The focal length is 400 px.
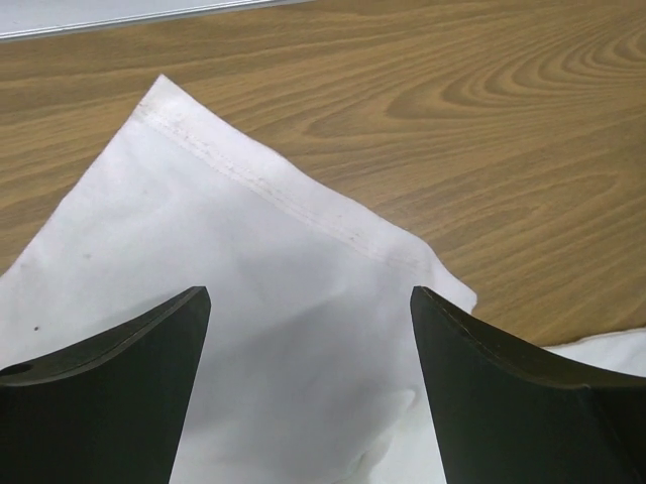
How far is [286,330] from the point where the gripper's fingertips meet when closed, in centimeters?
3.7

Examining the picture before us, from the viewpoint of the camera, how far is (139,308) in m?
0.16

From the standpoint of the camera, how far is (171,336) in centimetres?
11.4

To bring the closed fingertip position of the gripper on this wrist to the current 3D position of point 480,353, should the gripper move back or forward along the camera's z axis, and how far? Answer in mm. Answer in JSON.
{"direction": "back", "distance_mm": 64}

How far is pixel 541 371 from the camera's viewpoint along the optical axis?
70mm

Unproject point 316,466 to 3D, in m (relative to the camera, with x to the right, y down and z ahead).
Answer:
(-0.004, 0.099, 0.177)

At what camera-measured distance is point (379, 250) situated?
19.4 cm

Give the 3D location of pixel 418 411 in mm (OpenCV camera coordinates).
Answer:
(45, 81, 192)

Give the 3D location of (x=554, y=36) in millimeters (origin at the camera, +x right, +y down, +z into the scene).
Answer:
(141, -129, 240)

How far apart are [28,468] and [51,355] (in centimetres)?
2.7

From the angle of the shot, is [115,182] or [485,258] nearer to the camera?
[115,182]

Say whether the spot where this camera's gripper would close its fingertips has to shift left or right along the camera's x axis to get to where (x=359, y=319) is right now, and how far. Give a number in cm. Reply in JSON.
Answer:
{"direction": "right", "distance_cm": 2.3}

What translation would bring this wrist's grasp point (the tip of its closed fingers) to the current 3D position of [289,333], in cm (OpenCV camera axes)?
(-1.0, 2.0, 3.0)

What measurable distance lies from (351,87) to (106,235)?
0.439 feet

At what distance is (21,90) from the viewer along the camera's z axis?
158mm

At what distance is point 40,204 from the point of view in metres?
0.16

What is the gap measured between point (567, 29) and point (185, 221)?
10.10 inches

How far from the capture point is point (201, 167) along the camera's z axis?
17.4 cm

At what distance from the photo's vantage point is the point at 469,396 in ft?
0.30

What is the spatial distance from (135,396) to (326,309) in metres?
0.10

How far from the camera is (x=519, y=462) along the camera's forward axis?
70mm

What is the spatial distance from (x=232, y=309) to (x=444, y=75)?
16.7cm

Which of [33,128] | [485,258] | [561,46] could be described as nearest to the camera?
[33,128]

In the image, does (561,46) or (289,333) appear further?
(561,46)

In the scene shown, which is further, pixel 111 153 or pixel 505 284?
pixel 505 284

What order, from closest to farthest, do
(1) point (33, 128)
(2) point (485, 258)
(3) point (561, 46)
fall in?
(1) point (33, 128) < (2) point (485, 258) < (3) point (561, 46)

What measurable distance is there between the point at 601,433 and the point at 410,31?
0.21 meters
